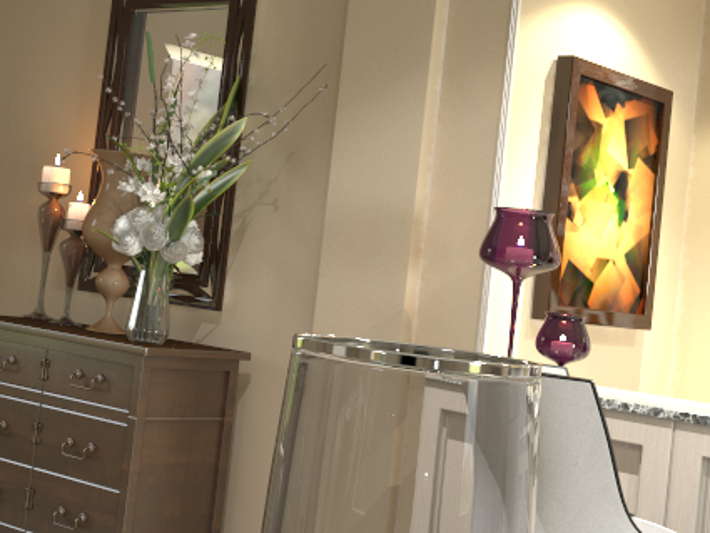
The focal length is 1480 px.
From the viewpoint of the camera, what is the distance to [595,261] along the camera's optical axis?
413cm

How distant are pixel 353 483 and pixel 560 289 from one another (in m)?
2.70

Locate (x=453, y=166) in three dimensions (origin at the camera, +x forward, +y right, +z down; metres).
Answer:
(3.87, 0.25, -0.26)

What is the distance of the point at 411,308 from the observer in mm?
3885

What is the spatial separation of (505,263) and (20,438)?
59.9 inches

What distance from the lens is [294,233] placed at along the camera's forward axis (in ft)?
13.6

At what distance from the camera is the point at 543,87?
155 inches

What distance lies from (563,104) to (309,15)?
0.76 metres

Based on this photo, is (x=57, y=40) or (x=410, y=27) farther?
(x=57, y=40)

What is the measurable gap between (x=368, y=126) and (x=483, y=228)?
43 centimetres

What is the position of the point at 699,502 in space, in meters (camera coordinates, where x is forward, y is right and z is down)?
(2.98, 0.65, 0.44)

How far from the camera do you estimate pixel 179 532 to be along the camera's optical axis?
4.03 meters

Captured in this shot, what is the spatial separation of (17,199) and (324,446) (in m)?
3.69

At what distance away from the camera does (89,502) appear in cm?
394

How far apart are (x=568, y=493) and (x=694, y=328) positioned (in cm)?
227

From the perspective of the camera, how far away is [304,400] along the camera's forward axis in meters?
1.39

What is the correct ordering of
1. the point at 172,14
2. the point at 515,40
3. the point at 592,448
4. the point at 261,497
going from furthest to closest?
the point at 172,14, the point at 261,497, the point at 515,40, the point at 592,448

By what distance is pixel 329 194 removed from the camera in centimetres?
402

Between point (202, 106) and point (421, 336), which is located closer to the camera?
point (421, 336)

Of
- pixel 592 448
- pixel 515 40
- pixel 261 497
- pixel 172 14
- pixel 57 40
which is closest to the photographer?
pixel 592 448

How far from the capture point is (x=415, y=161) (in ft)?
12.7

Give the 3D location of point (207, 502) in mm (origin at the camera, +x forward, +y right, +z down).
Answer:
(4114, -407, 647)

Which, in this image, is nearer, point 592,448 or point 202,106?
point 592,448
